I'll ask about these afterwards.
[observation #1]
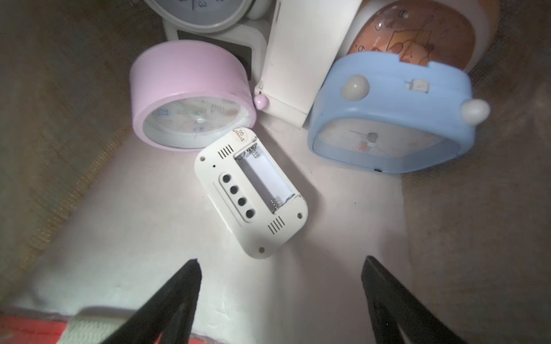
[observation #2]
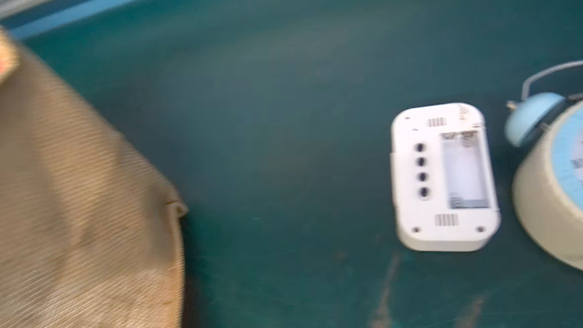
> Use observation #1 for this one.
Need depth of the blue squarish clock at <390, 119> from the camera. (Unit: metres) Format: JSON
{"estimate_m": 0.101}
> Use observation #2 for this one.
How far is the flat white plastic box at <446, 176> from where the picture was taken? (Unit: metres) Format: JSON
{"estimate_m": 0.210}
